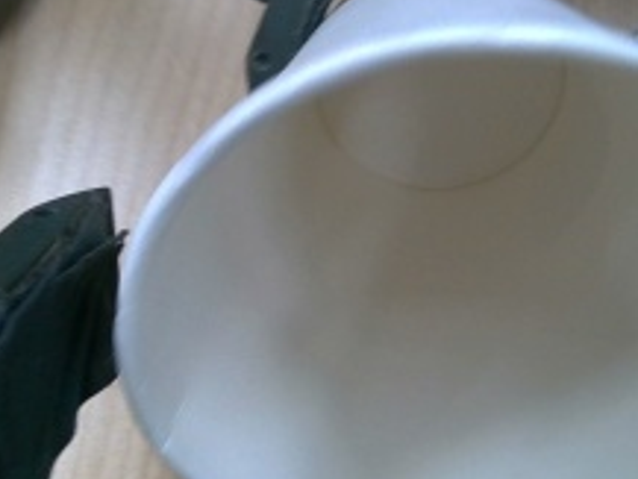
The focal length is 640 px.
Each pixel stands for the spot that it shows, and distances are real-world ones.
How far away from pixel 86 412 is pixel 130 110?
8.1 centimetres

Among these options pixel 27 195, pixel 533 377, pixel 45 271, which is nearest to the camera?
pixel 45 271

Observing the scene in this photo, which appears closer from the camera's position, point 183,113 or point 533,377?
point 533,377

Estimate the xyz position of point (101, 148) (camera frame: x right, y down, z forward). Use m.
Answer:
(-0.060, -0.025, 0.175)

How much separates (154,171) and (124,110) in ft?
0.065

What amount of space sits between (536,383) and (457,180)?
51 mm

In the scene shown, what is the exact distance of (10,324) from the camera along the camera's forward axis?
65mm

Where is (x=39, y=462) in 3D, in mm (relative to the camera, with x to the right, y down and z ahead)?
(-31, 24, 71)

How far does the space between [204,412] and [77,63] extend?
131 mm

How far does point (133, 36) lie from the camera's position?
0.596 feet

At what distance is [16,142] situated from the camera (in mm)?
171

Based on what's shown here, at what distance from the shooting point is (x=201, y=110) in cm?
18.1

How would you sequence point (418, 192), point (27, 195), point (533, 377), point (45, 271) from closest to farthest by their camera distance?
point (45, 271) < point (533, 377) < point (418, 192) < point (27, 195)

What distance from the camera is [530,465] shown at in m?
0.086

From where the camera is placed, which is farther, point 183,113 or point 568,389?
point 183,113

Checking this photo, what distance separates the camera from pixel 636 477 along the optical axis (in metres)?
0.078

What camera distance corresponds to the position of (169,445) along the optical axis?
7.7cm

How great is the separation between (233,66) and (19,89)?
5.9 cm

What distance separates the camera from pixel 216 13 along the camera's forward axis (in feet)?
0.613

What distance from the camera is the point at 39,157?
172 millimetres

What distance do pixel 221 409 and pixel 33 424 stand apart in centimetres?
2.3

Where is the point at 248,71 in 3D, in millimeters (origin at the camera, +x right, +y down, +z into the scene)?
(-12, -30, 111)

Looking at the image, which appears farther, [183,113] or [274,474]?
[183,113]
